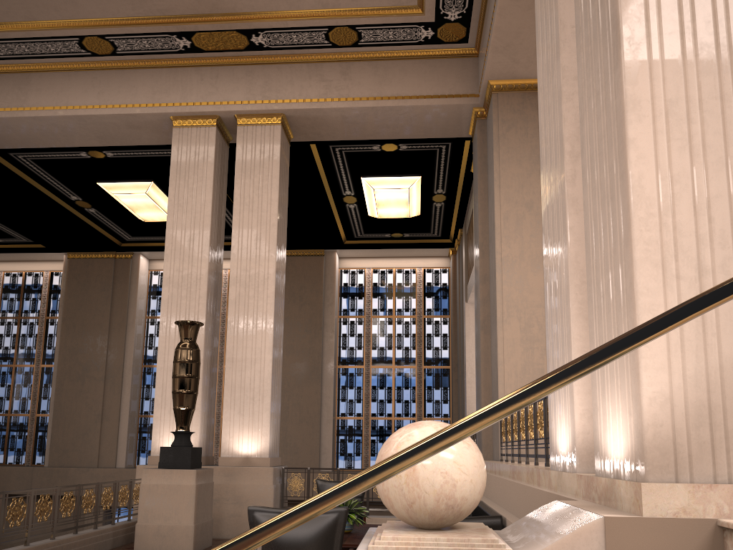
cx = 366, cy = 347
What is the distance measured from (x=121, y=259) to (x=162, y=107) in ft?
26.1

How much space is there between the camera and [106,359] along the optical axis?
16.4 meters

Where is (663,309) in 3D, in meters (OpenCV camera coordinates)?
(1.18, -0.15, 2.51)

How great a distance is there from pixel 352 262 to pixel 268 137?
7336 mm

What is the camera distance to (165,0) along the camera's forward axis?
28.6 ft

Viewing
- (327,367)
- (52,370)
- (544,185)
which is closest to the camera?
(544,185)

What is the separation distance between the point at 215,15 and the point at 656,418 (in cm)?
887

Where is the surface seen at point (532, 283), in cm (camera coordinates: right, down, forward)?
(220, -84, 837)

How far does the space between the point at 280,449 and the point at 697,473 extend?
13866mm

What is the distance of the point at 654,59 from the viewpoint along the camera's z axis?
106 inches

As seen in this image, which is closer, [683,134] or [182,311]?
[683,134]

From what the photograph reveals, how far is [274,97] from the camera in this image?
970 centimetres

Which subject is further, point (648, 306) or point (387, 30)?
point (387, 30)

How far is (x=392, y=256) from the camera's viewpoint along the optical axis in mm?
16841

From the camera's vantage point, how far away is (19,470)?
1584 cm

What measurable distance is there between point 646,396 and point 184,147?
9022 millimetres

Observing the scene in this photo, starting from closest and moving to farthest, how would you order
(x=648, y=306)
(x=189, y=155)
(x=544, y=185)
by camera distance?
(x=648, y=306) < (x=544, y=185) < (x=189, y=155)

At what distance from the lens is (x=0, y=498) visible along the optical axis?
568 centimetres

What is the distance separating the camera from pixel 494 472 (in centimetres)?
676

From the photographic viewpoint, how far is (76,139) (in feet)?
35.1

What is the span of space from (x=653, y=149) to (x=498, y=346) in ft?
18.8

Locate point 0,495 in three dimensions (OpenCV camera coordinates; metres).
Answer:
(-3.31, 1.34, 5.70)

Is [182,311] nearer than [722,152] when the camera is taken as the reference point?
No
